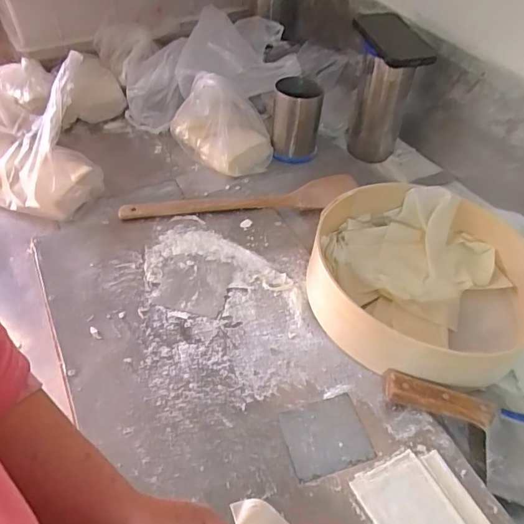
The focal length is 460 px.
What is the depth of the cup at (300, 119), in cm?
79.3
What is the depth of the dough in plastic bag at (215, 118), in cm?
77.6
